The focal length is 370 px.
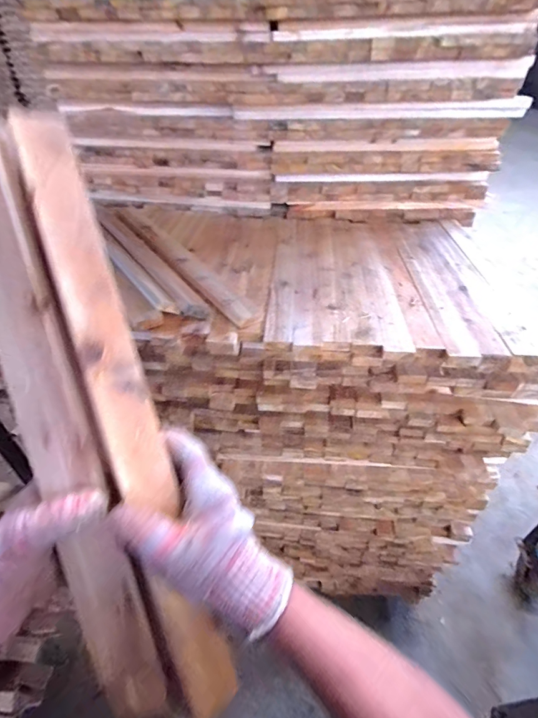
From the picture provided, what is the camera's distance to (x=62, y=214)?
0.975 ft

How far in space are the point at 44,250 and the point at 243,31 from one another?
75.3cm

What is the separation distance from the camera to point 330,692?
11.17 inches

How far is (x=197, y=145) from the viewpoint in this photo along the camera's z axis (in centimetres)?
86.1

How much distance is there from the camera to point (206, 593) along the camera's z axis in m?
0.288

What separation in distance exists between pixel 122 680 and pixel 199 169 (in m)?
0.955

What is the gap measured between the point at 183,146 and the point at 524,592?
1.792 metres

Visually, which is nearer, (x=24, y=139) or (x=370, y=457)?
(x=24, y=139)

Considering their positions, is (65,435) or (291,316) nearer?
(65,435)

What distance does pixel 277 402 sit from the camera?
0.651 m

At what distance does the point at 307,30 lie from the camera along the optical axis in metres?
0.708

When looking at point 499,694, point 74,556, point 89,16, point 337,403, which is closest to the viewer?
point 74,556

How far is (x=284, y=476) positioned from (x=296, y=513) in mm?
194

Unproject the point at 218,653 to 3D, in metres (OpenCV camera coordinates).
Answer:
(-0.043, 0.245, 0.326)

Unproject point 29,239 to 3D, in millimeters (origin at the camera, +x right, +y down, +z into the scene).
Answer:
(-194, -97, 289)

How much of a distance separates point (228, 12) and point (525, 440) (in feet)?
3.189

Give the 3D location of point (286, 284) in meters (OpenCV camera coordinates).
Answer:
(0.032, -0.137, 0.664)

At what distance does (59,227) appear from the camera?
11.69 inches

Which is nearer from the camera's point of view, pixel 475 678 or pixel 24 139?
pixel 24 139

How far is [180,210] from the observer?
981 millimetres

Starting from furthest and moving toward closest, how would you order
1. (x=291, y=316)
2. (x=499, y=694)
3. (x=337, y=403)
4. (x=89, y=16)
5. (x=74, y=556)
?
(x=499, y=694), (x=89, y=16), (x=337, y=403), (x=291, y=316), (x=74, y=556)

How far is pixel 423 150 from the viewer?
2.625ft

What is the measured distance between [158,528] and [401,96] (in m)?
0.870
